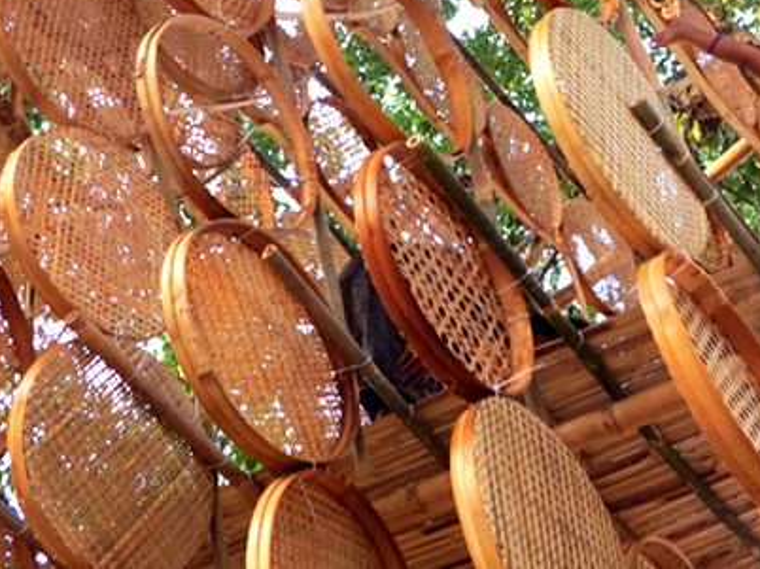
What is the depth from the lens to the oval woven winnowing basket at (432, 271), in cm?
283.4
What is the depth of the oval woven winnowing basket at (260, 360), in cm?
279.7
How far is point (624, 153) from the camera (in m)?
2.73
